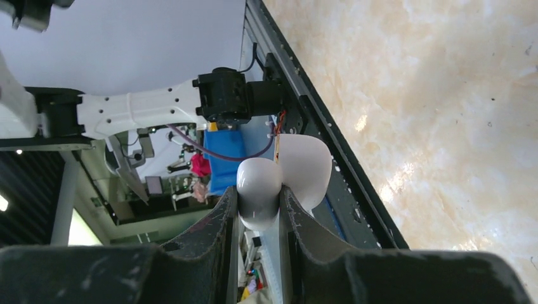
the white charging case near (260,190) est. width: 19 millimetres
